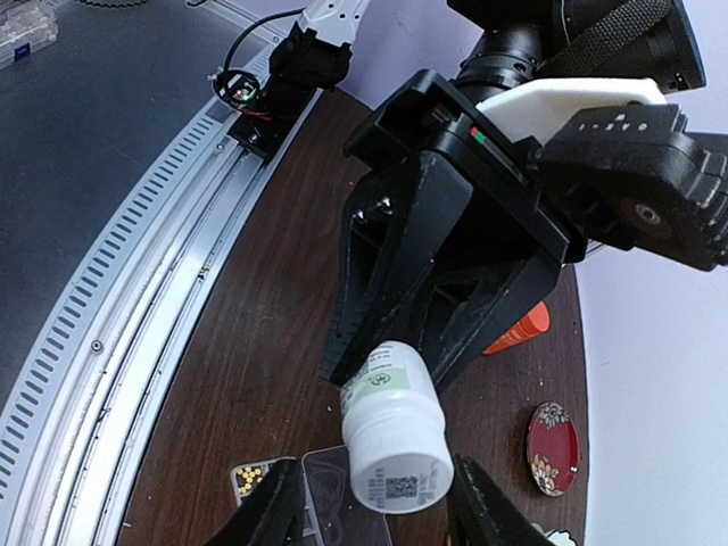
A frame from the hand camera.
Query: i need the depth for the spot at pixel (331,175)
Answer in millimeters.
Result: around 523 mm
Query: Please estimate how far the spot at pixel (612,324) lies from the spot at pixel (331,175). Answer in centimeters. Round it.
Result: around 67 cm
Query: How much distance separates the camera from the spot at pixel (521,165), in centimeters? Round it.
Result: around 13 cm
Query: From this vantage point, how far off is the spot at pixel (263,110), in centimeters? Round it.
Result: around 48 cm
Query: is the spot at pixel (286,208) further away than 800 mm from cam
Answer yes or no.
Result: no
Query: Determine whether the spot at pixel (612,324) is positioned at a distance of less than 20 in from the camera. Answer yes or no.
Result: no
